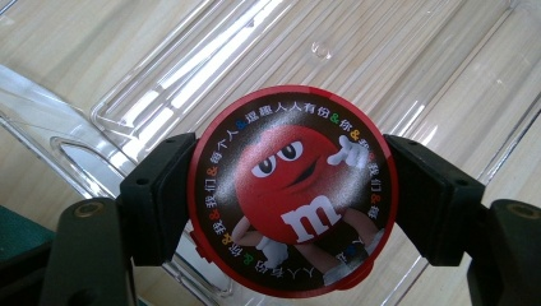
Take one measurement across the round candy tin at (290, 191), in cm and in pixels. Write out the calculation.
Physical size ~ 6.2 cm
Edge pixels: (188, 191), (397, 191)
Apparent size = 397 - 188 = 209 px
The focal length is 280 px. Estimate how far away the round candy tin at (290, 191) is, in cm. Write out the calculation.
Depth = focal length * physical size / apparent size = 280 * 6.2 / 209 = 8.3 cm
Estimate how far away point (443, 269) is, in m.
0.171
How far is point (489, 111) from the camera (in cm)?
18.3
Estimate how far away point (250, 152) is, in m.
0.081
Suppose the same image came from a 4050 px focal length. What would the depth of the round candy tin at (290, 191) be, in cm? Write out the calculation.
Depth = focal length * physical size / apparent size = 4050 * 6.2 / 209 = 120.1 cm
